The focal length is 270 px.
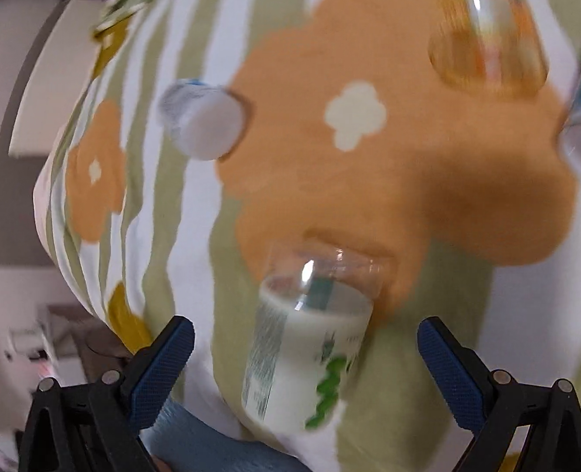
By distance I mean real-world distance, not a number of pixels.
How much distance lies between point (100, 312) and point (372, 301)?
1.827 feet

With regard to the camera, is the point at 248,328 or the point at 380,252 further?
the point at 248,328

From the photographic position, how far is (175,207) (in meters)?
0.277

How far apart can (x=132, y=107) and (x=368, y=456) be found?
1.860ft

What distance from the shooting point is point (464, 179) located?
0.385 ft

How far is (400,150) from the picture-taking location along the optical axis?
0.139m

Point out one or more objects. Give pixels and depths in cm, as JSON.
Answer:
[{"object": "striped flower-print blanket", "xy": [455, 207], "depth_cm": 12.2}]

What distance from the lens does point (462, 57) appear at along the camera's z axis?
93mm

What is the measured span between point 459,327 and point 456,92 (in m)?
0.133

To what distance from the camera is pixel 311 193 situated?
0.176 meters

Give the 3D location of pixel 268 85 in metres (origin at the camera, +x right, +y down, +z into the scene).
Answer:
(-0.019, -0.122, 0.193)

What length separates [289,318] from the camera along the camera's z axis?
12.1cm

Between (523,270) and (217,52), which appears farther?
(217,52)

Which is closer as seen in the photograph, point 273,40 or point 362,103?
point 362,103

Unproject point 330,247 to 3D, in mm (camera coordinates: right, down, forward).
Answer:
(26, 7, 170)

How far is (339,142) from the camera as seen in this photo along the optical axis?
16.1 centimetres

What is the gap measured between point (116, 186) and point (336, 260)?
1.413 ft

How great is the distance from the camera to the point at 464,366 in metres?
0.066
